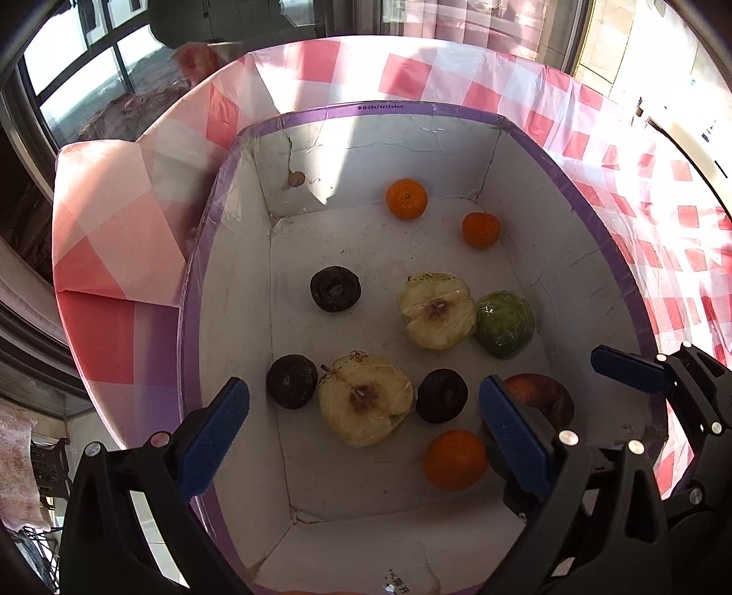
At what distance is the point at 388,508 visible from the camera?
0.545 ft

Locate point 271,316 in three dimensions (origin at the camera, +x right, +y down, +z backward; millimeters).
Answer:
(-81, 14, -236)

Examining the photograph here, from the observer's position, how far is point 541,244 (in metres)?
0.212

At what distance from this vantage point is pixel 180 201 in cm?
13.6

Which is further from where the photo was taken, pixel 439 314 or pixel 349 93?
pixel 349 93

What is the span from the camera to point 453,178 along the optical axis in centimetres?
27.3

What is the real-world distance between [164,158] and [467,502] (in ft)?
0.998

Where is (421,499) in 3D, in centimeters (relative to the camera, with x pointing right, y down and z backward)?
(4.2, 14.7, -16.9)

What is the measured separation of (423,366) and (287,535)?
0.167m

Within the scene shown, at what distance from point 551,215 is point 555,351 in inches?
4.64

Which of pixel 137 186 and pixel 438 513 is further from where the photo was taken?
pixel 438 513

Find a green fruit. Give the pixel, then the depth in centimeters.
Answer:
(506,324), 20.2 centimeters

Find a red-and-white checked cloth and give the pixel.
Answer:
(641, 192)

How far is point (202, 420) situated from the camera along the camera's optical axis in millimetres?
74

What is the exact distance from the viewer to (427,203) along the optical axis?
0.885ft

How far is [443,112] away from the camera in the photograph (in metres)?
0.207

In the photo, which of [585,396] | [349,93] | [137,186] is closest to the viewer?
[137,186]

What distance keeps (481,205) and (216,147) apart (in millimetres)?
277

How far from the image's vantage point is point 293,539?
0.135 m
